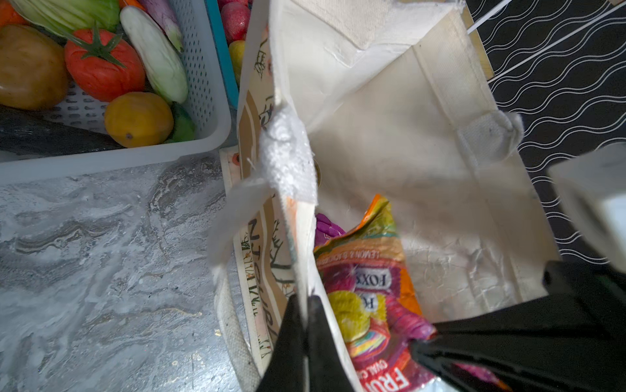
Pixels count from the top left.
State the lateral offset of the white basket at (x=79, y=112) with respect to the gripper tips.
left 0.284 meters

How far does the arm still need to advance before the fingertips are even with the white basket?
0.225 meters

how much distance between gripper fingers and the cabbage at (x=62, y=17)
0.376 meters

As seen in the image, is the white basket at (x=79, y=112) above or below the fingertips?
above

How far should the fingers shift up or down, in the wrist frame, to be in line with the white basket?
up 0.039 meters

